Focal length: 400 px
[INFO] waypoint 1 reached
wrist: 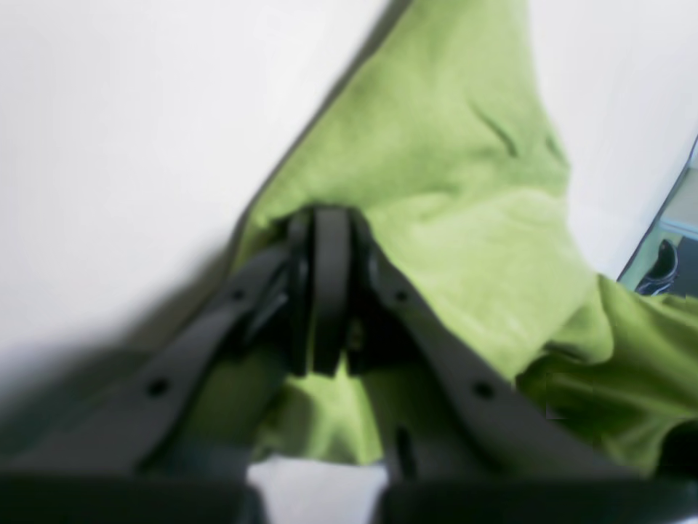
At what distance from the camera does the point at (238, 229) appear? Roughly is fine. 4 inches
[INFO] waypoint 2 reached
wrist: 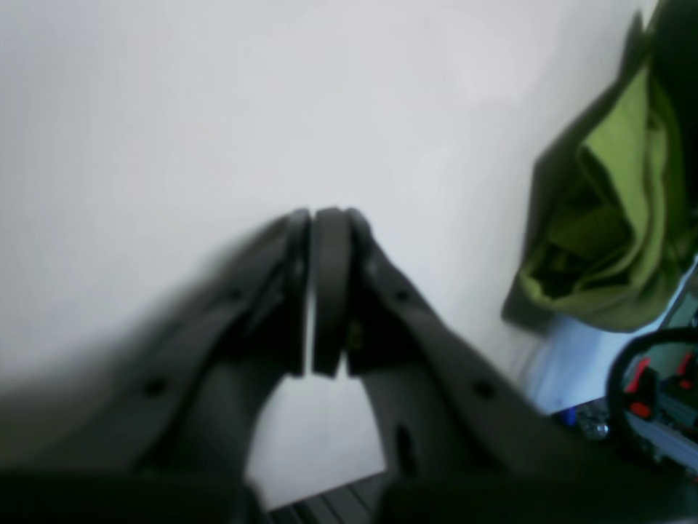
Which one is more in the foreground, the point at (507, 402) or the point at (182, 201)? the point at (507, 402)
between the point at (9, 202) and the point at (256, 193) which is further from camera the point at (256, 193)
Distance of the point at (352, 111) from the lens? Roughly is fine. 5 inches
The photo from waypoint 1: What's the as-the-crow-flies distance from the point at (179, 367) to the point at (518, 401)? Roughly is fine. 2 inches
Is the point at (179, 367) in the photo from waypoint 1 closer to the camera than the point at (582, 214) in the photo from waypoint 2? yep
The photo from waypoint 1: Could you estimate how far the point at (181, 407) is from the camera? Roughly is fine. 2 inches
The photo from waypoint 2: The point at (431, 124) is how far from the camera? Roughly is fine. 5 inches
